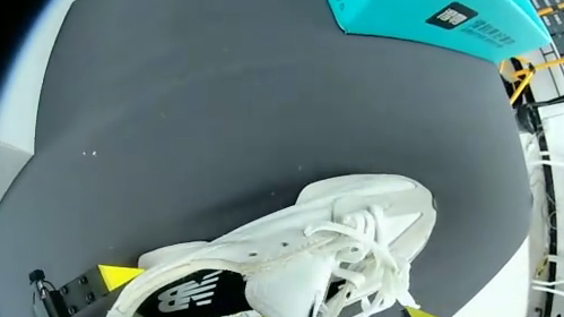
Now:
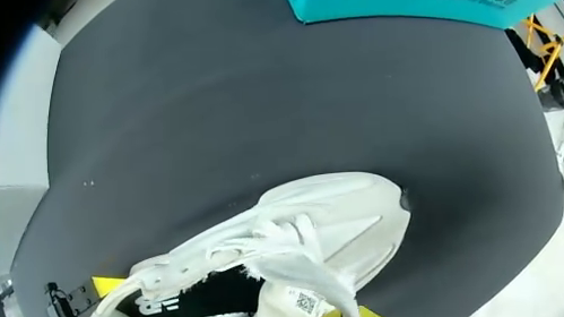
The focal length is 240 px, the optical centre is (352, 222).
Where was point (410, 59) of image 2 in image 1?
[428, 82]
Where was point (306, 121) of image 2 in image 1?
[348, 123]
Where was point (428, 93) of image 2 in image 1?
[440, 114]
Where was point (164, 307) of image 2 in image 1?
[193, 302]
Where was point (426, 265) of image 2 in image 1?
[434, 261]
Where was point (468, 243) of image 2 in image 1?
[464, 244]
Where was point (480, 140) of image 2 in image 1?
[475, 158]
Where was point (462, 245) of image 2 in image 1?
[460, 245]
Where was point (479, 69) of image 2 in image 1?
[477, 97]
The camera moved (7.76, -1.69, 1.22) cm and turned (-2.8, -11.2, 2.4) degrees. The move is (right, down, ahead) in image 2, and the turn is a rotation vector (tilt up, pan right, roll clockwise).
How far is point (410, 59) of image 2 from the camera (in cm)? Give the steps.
In image 1: (428, 82)
Lens distortion: too large to triangulate
Estimated depth ≈ 22.9 cm
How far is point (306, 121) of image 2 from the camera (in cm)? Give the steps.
In image 1: (348, 123)
Lens distortion: too large to triangulate
Estimated depth ≈ 20.7 cm
